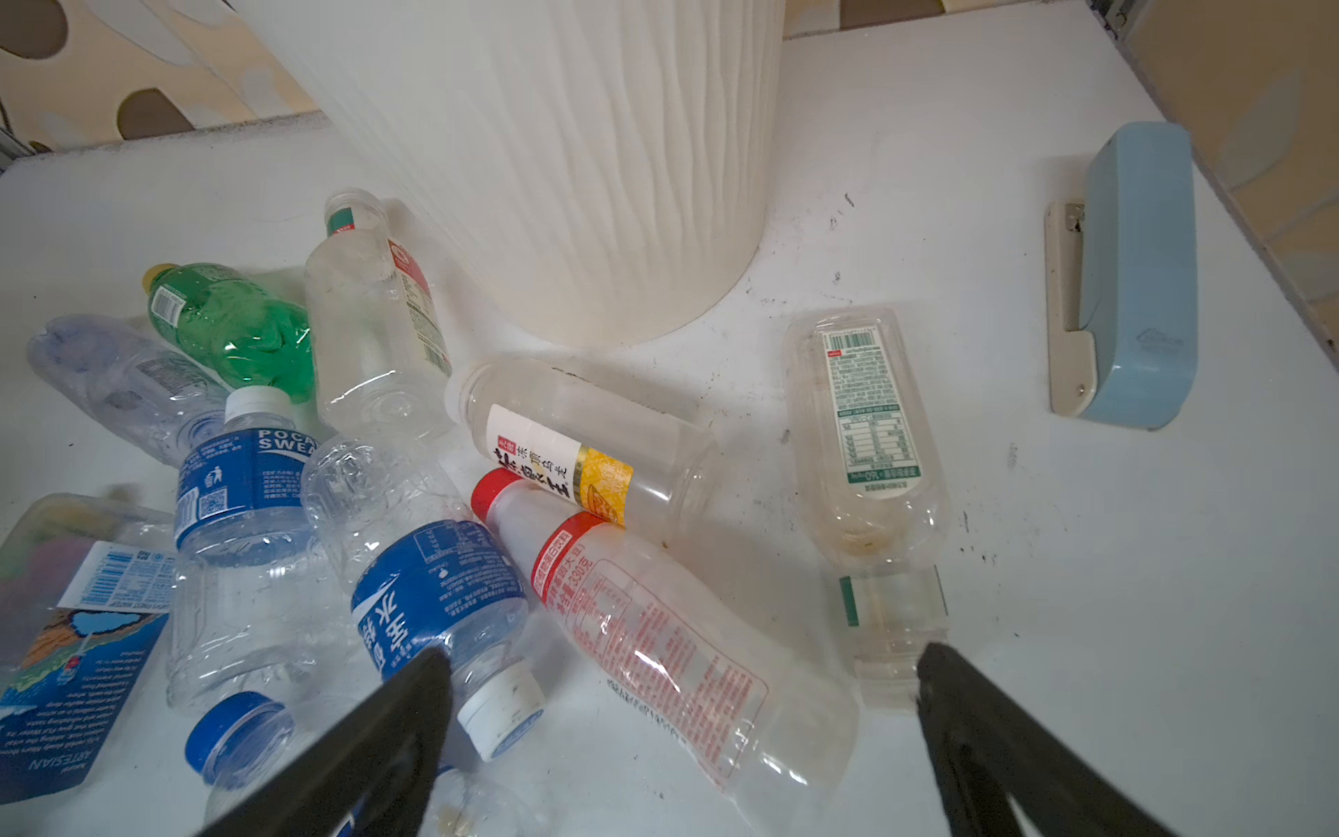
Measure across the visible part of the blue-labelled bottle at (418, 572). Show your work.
Physical size ≈ 16.2 cm
Edge pixels: (338, 436), (518, 739)
Apparent size = √((518 − 338)² + (739 − 436)²) = 352 px
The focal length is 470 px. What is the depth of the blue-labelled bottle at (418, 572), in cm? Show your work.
Distance from the camera = focal length × physical size / apparent size = 470 × 16.2 / 352 = 21.6 cm
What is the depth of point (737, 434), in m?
0.274
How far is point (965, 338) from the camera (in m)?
0.280
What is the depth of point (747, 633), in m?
0.185
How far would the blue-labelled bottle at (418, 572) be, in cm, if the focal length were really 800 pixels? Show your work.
Distance from the camera = focal length × physical size / apparent size = 800 × 16.2 / 352 = 36.8 cm
